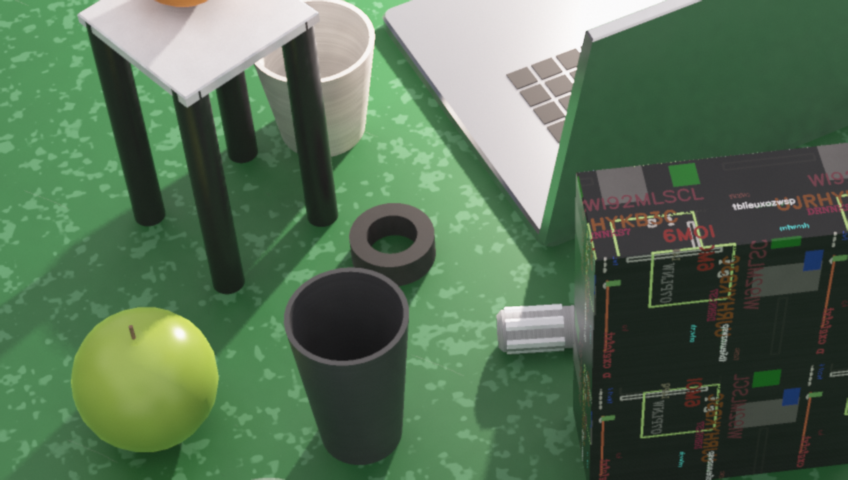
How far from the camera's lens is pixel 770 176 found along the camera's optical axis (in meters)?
0.921

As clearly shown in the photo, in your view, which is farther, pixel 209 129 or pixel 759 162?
pixel 209 129

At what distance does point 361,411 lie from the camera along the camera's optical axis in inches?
40.01

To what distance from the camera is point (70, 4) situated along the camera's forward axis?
4.407ft

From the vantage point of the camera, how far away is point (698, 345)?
3.116 ft

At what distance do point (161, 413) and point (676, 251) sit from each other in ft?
1.030

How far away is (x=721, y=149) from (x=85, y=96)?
17.28 inches

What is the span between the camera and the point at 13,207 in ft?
3.979

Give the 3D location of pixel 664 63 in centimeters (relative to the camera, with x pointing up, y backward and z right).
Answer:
(9.7, -102.2, 13.3)

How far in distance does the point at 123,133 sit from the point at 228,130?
95mm

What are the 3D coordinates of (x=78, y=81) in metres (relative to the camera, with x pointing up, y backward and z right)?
(0.110, -1.289, -0.241)

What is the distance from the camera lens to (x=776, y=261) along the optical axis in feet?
2.971

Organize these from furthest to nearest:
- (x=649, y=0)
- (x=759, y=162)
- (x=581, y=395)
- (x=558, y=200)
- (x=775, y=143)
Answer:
(x=649, y=0) → (x=775, y=143) → (x=558, y=200) → (x=581, y=395) → (x=759, y=162)

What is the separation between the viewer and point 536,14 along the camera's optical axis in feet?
4.239

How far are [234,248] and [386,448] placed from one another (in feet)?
0.536

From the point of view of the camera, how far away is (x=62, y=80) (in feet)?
4.234

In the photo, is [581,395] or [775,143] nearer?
[581,395]
